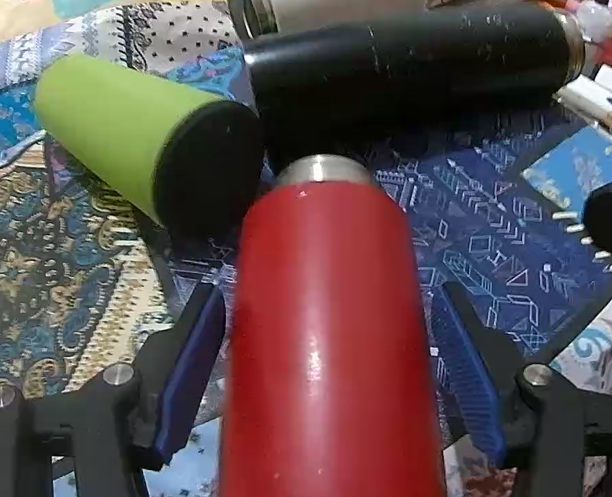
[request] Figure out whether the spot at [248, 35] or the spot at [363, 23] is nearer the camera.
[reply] the spot at [363, 23]
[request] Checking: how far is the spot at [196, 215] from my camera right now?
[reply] 0.180 m
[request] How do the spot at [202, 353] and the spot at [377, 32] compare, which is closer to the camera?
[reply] the spot at [202, 353]
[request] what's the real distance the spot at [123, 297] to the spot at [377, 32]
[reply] 0.178 m
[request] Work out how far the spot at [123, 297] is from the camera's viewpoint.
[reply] 0.185 m
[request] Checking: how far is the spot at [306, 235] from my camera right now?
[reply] 0.115 m
